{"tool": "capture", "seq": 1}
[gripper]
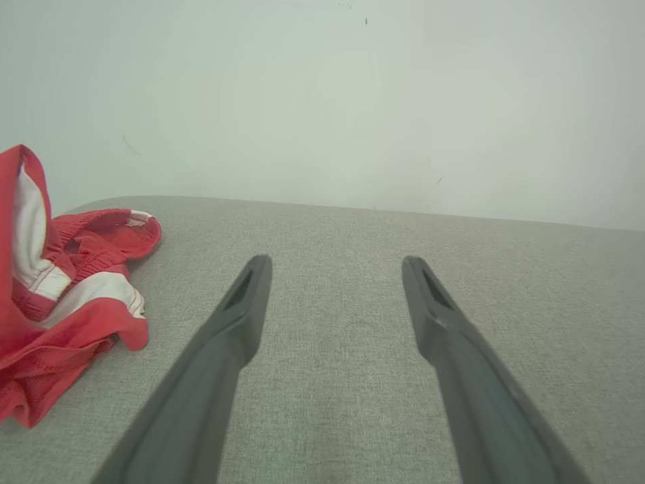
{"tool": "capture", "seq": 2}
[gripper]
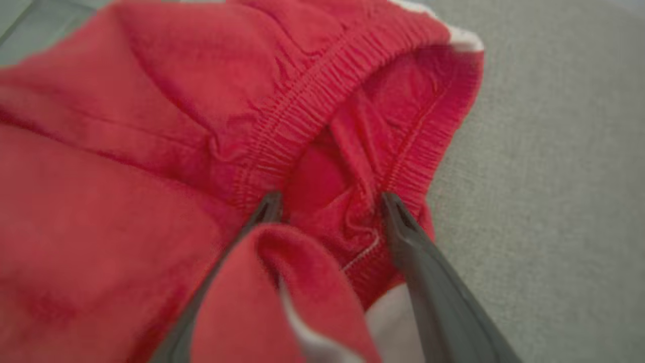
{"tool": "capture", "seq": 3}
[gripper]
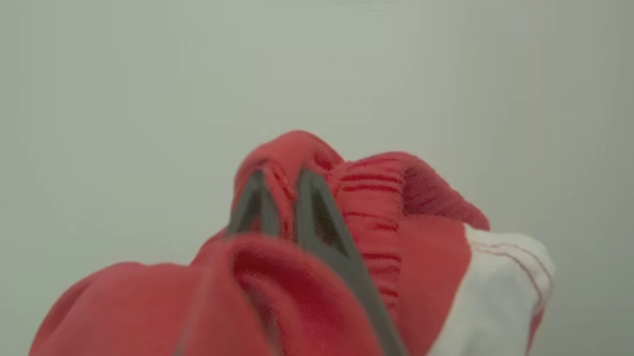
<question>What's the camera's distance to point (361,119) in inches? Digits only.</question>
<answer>21.4</answer>
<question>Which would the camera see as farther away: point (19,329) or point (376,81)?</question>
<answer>point (376,81)</answer>
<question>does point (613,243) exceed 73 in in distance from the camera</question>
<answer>no</answer>
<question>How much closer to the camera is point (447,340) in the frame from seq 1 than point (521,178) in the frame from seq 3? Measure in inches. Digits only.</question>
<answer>25.0</answer>
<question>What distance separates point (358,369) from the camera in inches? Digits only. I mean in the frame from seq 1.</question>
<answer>8.6</answer>
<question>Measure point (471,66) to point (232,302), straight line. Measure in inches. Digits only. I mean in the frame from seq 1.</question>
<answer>24.5</answer>
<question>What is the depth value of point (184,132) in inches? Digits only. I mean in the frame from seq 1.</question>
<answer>23.0</answer>
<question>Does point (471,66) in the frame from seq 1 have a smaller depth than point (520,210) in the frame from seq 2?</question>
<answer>no</answer>
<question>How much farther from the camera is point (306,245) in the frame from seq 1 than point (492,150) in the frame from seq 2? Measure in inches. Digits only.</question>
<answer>9.5</answer>
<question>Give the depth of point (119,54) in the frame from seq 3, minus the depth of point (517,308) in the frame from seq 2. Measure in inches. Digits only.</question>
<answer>11.9</answer>
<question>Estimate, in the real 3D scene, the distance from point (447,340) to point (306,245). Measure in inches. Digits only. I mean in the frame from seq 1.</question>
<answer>10.9</answer>
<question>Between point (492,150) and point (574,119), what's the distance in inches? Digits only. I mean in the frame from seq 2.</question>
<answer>2.0</answer>
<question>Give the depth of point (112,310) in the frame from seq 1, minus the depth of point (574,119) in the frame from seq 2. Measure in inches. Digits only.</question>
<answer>4.0</answer>
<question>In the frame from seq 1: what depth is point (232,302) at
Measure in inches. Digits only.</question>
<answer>3.5</answer>
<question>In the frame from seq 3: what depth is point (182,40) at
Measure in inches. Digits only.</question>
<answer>16.6</answer>
